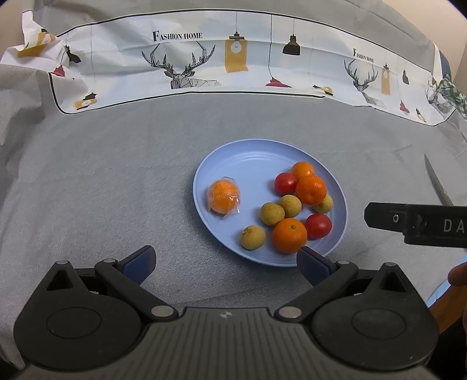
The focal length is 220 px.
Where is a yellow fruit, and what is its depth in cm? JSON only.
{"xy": [291, 203], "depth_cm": 25.4}
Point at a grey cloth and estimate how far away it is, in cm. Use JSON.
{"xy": [93, 186], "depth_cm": 26.3}
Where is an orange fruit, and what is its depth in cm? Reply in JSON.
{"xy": [289, 235], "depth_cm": 22.0}
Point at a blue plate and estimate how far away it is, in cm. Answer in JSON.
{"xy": [253, 162], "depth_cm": 31.7}
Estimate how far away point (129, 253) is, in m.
0.215
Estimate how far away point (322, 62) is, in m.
0.545
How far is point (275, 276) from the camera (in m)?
0.217
